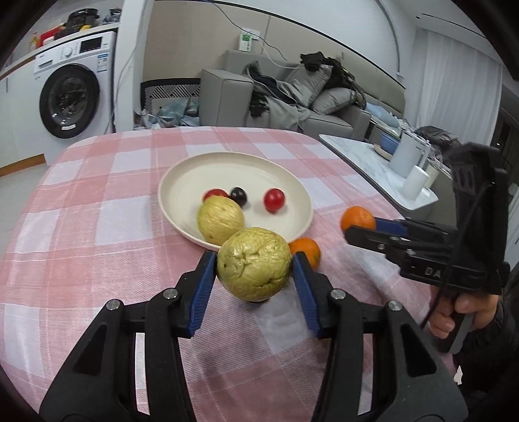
If a second camera were placed far out along the first camera's view direction, facing back at it, which object would it see as more distant, the larger yellow fruit at (253, 267) or the orange at (307, 245)? the larger yellow fruit
If a flash went off at the camera, which object would its light reach first, the orange at (307, 245) or the larger yellow fruit at (253, 267)? the larger yellow fruit
